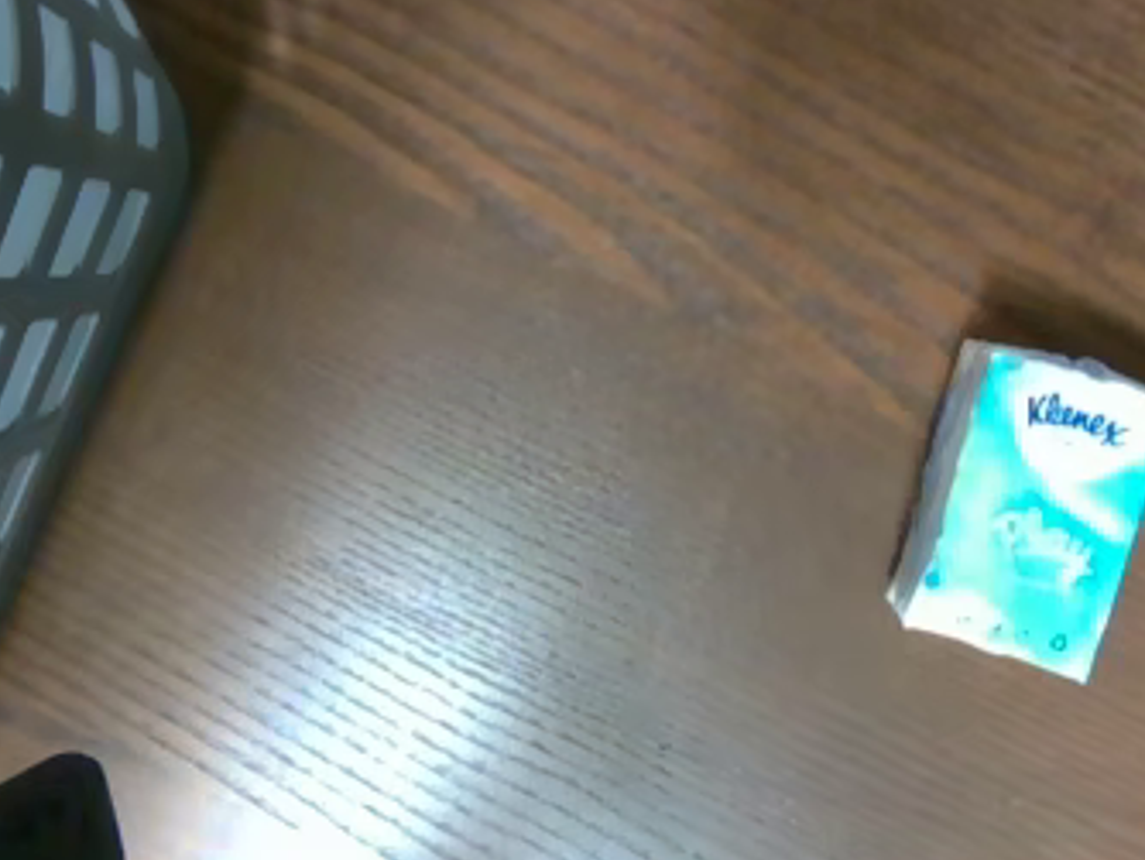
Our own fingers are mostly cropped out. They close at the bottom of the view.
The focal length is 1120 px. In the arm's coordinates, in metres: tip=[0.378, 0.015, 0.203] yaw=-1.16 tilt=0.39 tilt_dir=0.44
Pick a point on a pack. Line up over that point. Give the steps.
Pack: pixel (1037, 505)
Spot straight below the gripper: (643, 495)
Offset right in the picture: about 0.097 m
Offset up in the picture: about 0.004 m
Picture right, in the arm's axes = (cos(yaw), sin(yaw)) = (cos(-1.16), sin(-1.16)) = (0.399, -0.917)
Picture up, in the arm's axes = (-sin(yaw), cos(yaw)) = (0.917, 0.399)
Move = offset right * picture right + offset up * picture up = 0.097 * (0.399, -0.917) + 0.004 * (0.917, 0.399) = (0.042, -0.087) m
Target = tip + move = (0.378, 0.015) + (0.042, -0.087) = (0.420, -0.072) m
Distance to move = sqrt(0.042^2 + (-0.087)^2) = 0.097 m
Already lined up (within 0.02 m)? 0.097 >= 0.02, so no
